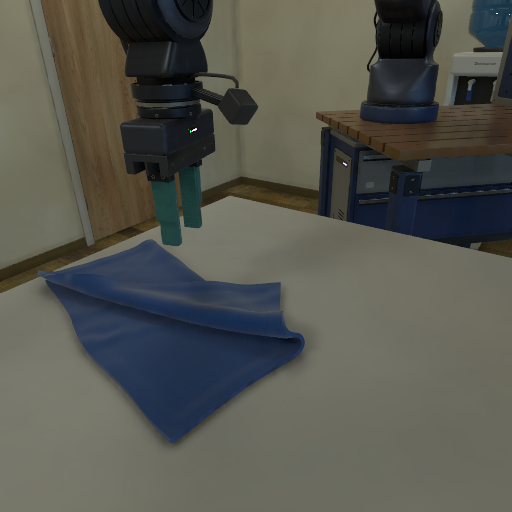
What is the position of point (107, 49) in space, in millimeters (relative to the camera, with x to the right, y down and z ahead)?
(-810, -1127, 2217)

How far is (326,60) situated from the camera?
8.721ft

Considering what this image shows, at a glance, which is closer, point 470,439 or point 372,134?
point 470,439

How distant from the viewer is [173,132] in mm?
375

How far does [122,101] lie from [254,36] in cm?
114.3

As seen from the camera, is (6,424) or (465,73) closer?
(6,424)

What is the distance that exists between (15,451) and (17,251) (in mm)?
2083

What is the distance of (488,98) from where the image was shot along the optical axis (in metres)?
2.00

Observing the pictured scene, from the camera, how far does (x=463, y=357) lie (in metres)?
0.39

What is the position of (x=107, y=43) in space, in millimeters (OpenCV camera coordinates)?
(-807, -1155, 2209)

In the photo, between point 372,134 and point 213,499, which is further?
point 372,134

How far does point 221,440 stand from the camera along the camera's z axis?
0.31 metres

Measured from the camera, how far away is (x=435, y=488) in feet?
0.89

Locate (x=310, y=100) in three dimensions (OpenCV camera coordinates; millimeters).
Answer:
(379, -1083, 2829)

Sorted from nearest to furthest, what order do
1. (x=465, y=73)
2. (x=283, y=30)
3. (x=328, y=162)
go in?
1. (x=328, y=162)
2. (x=465, y=73)
3. (x=283, y=30)

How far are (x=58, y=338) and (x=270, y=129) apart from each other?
114.28 inches

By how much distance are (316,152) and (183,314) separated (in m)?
2.71

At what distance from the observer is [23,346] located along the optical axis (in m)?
0.42

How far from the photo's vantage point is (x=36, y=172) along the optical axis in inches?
81.65

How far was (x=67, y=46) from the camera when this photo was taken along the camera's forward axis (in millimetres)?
2044

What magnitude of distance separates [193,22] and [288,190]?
9.494 feet

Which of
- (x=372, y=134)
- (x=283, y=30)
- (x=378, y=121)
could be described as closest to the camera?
(x=372, y=134)

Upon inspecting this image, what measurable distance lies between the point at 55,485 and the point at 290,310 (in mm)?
272
